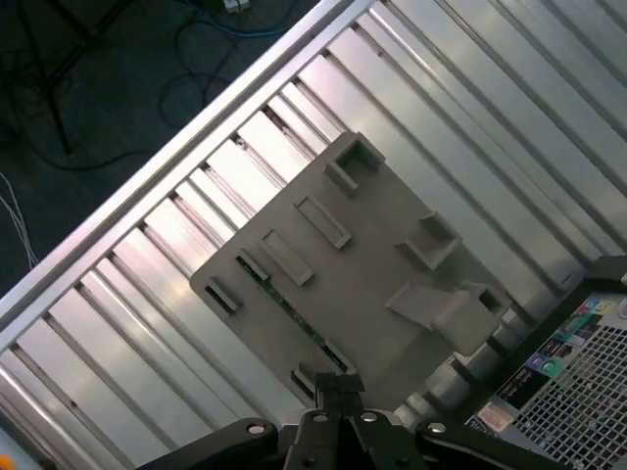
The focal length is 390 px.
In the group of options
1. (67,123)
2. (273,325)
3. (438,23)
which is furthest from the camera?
(67,123)

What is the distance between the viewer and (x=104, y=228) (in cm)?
35.8

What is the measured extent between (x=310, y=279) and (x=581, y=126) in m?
0.303

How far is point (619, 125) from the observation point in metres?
0.376

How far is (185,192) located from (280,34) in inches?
41.36

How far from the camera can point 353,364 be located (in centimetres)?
35.1

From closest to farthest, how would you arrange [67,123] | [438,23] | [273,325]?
1. [273,325]
2. [438,23]
3. [67,123]

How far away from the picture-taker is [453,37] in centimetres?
37.4

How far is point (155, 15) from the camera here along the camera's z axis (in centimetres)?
119.7

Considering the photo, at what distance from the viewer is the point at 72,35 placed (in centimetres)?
116.0

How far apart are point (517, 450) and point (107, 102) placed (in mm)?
1366

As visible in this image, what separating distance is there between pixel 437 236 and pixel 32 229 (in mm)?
1266

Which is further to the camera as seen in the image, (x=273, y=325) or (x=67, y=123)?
(x=67, y=123)

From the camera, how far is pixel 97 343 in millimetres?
353

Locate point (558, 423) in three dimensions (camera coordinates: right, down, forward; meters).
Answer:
(0.176, 0.130, 0.273)

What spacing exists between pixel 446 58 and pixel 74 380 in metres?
0.464

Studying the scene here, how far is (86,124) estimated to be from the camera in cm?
117.8

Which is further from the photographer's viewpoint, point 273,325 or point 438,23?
point 438,23

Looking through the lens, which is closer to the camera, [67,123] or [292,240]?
[292,240]

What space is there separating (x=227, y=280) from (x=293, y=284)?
5.9cm

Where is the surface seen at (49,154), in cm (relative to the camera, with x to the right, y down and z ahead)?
(-80.2, -26.5, 117.4)

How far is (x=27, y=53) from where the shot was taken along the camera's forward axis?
1.166 m

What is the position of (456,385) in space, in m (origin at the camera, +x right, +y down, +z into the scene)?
(0.135, 0.135, 0.361)
